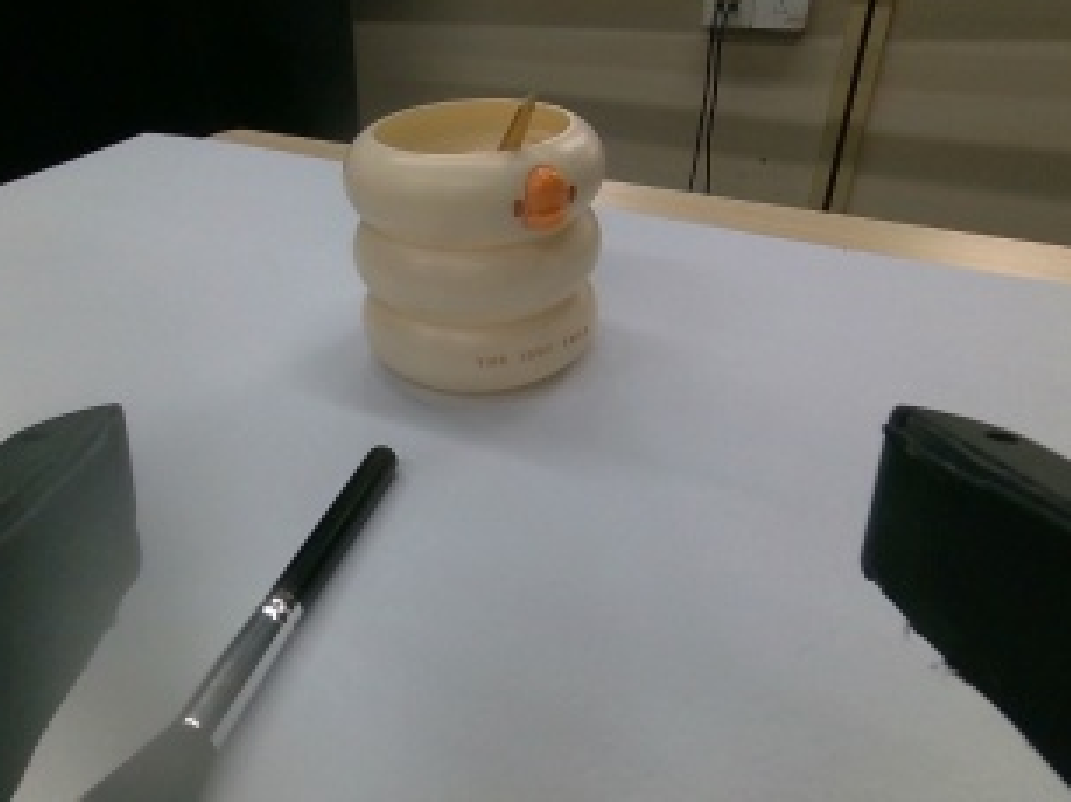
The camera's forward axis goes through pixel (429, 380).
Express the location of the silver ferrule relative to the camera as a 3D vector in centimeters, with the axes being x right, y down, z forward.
(-5.1, 7.8, 20.2)
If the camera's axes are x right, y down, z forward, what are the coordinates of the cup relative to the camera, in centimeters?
(1.7, -5.3, 26.8)
